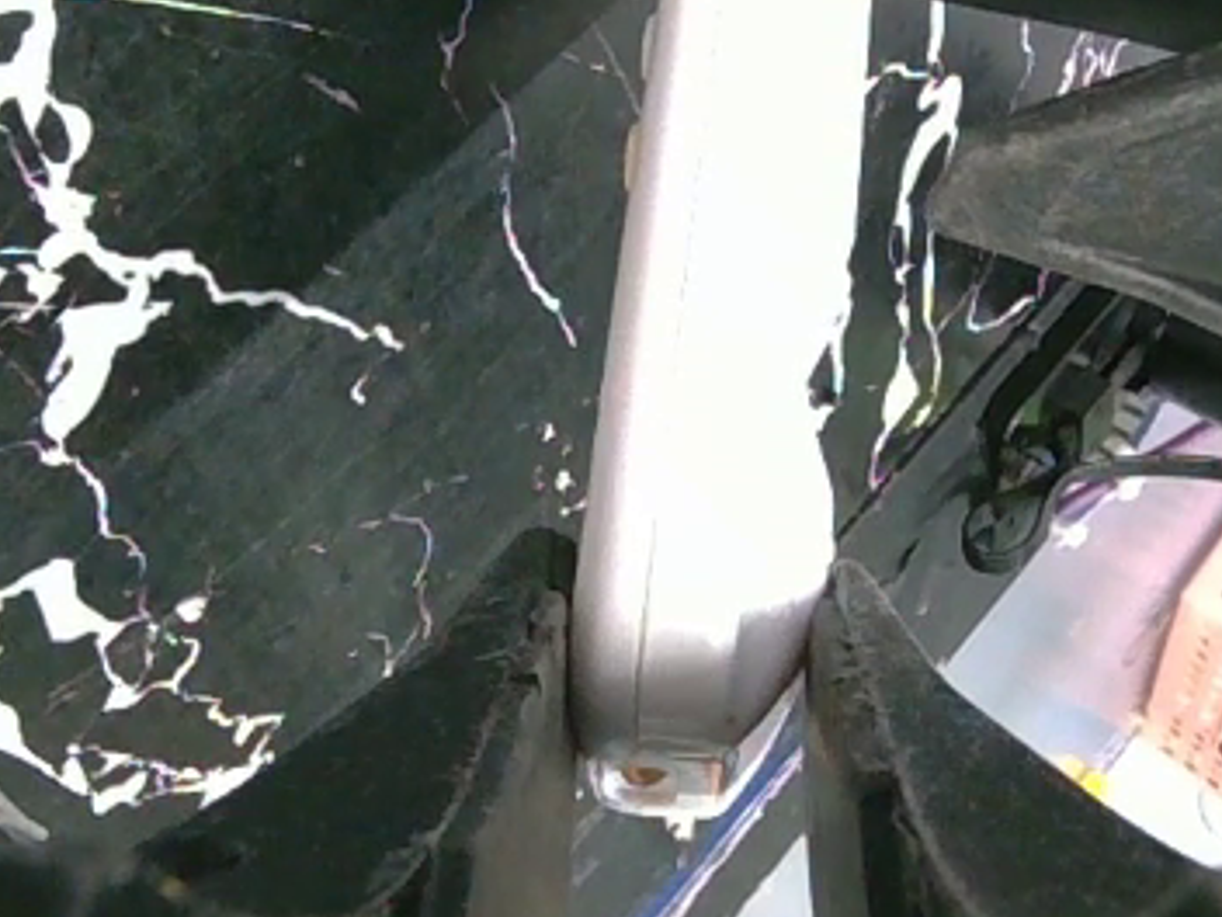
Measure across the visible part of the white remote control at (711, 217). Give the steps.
Physical span ≈ 2.0 cm
Endpoints: (630, 207), (847, 234)
Span in the image = √((847 - 630)² + (234 - 207)²) = 219 px
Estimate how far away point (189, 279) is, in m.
0.169
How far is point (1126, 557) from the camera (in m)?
0.651
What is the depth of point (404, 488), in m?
0.219
